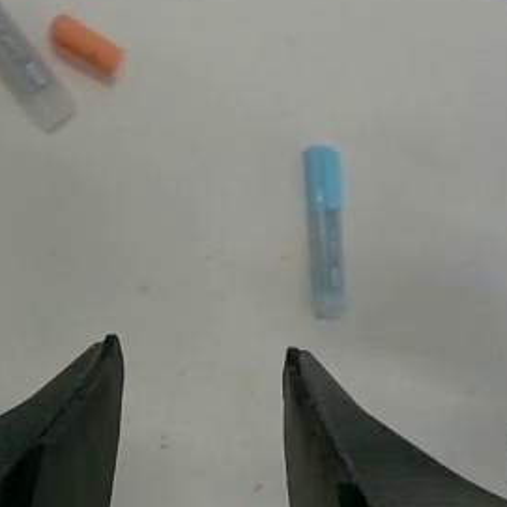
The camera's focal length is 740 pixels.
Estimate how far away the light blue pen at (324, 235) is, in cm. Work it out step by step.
True span ≈ 11.8 cm
Edges: (321, 146), (328, 318)
Span in the image = √((328 − 321)² + (318 − 146)²) = 172 px
Depth = focal length × true span ÷ span in the image = 740 × 11.8 ÷ 172 = 50.8 cm
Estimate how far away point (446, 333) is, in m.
0.580
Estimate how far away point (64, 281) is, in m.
0.407
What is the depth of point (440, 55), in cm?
60.1
